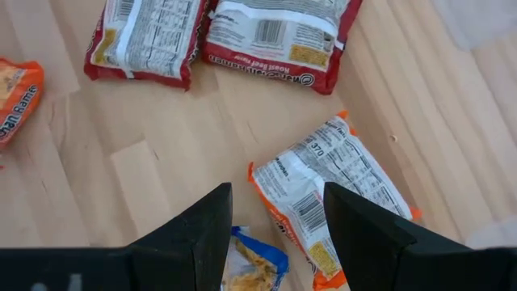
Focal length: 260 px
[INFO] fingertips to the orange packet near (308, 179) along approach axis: 10.8 centimetres
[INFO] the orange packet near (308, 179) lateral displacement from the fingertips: 3.4 centimetres to the right
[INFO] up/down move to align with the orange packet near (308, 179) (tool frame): 5.1 centimetres down
